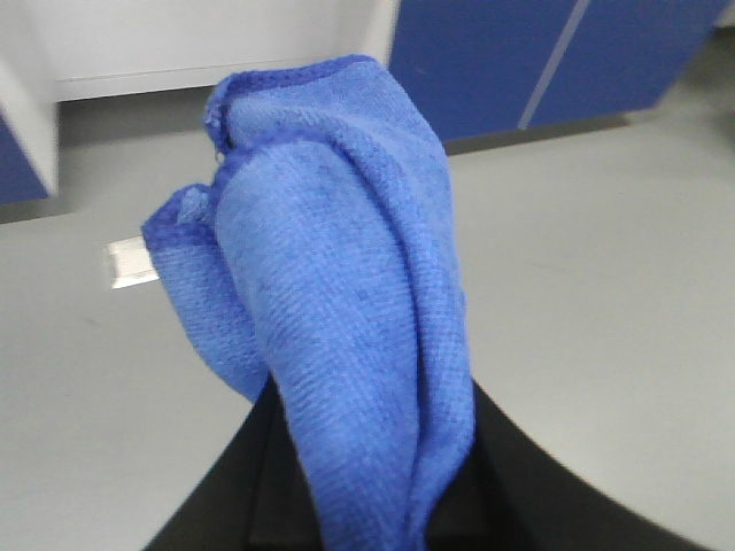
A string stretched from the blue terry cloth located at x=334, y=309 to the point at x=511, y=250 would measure 49.8 in.
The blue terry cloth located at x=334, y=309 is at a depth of 3.9 in.
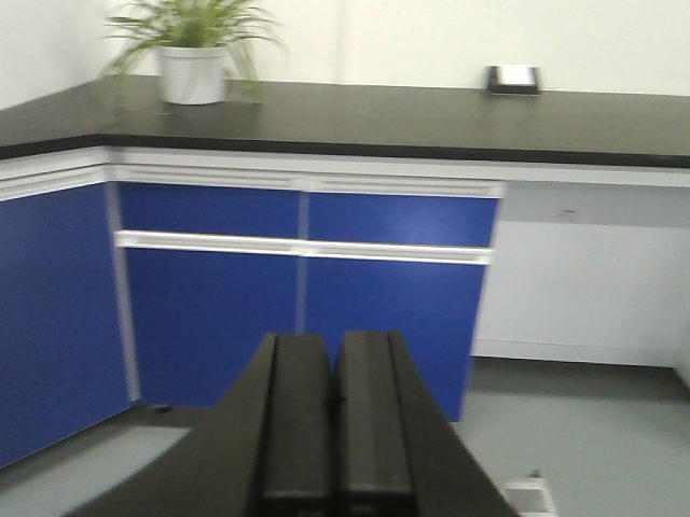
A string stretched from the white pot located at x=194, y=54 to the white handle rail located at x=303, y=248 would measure 21.5 in.
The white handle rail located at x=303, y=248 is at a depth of 44.0 in.
